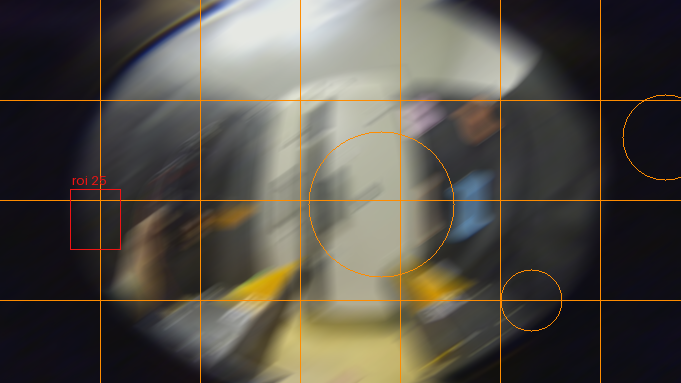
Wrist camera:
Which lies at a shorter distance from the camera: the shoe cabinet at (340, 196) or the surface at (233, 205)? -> the shoe cabinet at (340, 196)
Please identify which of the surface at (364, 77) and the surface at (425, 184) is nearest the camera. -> the surface at (364, 77)
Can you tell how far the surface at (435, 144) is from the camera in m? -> about 0.752 meters
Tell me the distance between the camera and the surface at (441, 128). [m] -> about 0.743 meters
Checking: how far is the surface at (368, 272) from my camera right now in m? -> about 0.422 meters
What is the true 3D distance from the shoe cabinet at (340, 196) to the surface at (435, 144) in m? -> about 0.645 meters
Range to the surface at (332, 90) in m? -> about 0.585 meters
